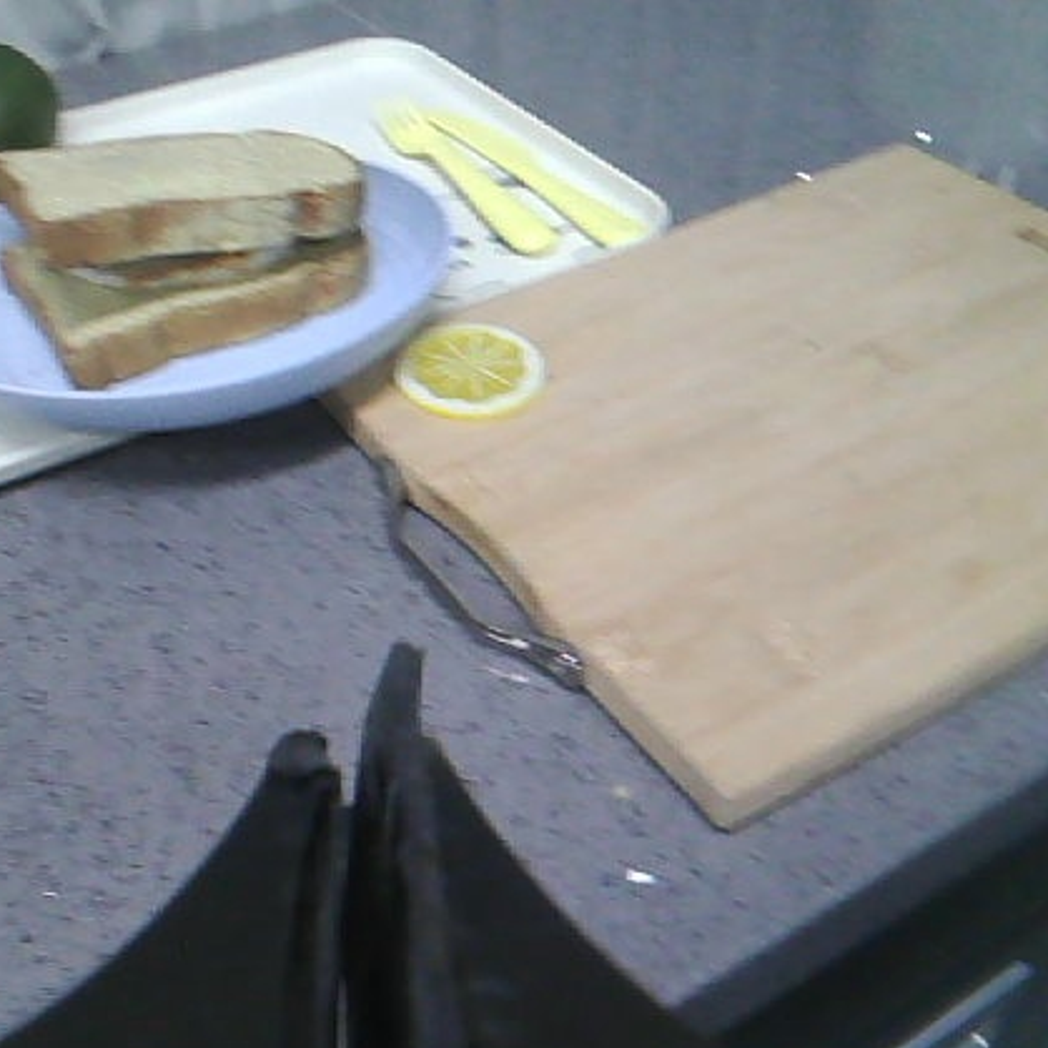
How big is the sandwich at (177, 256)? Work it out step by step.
Actual size ≈ 15.1 cm
Edge pixels: (3, 274), (363, 238)
Apparent size = √((363 − 3)² + (274 − 238)²) = 362 px
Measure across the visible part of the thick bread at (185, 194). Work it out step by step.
Actual size ≈ 13.4 cm
Edge pixels: (13, 212), (362, 177)
Apparent size = √((362 − 13)² + (212 − 177)²) = 351 px
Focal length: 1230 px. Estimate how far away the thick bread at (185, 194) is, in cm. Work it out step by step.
Depth = focal length × actual size / apparent size = 1230 × 13.4 / 351 = 47.0 cm
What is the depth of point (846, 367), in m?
0.466
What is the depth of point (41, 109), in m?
0.590
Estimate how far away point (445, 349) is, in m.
0.479
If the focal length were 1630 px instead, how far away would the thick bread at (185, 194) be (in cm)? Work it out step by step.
Depth = focal length × actual size / apparent size = 1630 × 13.4 / 351 = 62.2 cm
